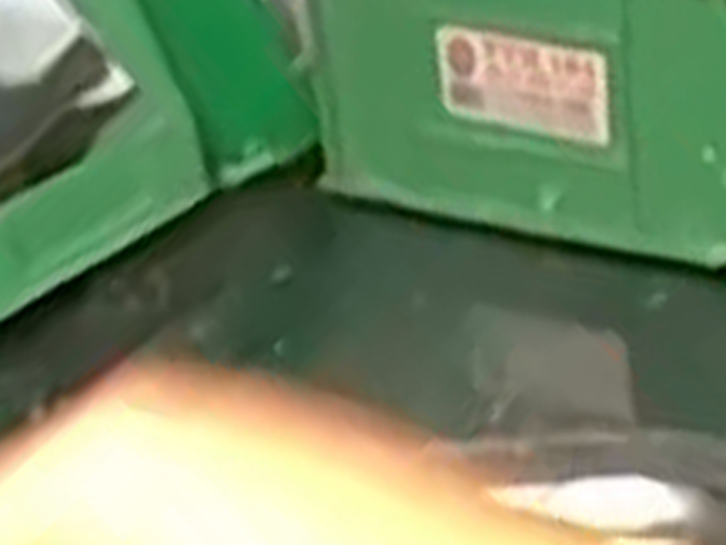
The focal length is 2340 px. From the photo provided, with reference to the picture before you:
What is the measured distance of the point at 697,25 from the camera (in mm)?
635

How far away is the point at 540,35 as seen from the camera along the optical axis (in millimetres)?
673

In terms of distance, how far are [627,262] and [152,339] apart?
139mm

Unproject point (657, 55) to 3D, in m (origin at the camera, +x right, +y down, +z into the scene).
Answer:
(0.082, -0.061, 0.649)

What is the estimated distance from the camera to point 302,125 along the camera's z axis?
2.403ft

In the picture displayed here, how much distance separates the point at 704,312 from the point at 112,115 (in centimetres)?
18.1

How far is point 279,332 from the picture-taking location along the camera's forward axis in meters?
0.678

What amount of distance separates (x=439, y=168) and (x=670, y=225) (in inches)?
3.10

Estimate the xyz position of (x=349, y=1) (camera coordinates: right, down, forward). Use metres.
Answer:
(-0.004, -0.081, 0.707)

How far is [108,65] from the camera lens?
0.687 metres

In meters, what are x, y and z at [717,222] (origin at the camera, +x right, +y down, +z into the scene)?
(0.101, -0.014, 0.660)

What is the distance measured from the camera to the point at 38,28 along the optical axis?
2.189 feet

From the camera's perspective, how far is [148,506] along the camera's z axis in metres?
0.298

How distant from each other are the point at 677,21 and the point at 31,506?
0.372m

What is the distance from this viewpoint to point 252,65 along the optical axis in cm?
73.1

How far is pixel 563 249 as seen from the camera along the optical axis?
0.696 meters

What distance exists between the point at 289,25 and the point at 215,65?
0.103ft
